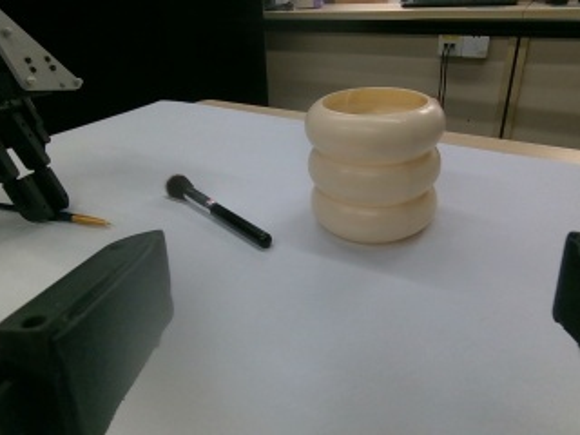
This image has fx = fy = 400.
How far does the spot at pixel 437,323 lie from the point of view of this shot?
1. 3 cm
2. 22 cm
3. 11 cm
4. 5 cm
2
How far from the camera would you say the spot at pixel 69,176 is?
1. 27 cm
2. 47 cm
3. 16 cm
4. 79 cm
2
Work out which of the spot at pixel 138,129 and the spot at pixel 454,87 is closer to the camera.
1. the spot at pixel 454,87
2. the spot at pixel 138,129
2
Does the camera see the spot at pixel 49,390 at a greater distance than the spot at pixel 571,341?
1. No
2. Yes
1
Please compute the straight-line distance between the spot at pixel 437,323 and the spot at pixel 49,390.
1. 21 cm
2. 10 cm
1
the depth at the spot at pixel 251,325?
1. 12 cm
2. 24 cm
2
